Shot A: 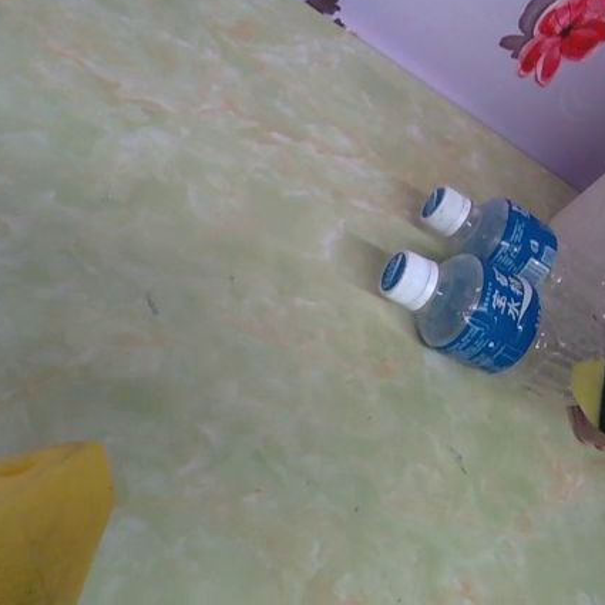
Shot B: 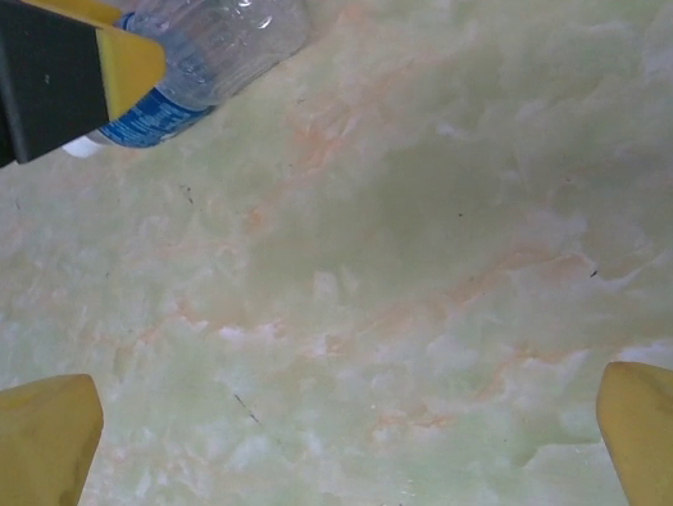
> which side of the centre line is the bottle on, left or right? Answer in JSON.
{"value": "left"}
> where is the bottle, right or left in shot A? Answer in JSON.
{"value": "right"}
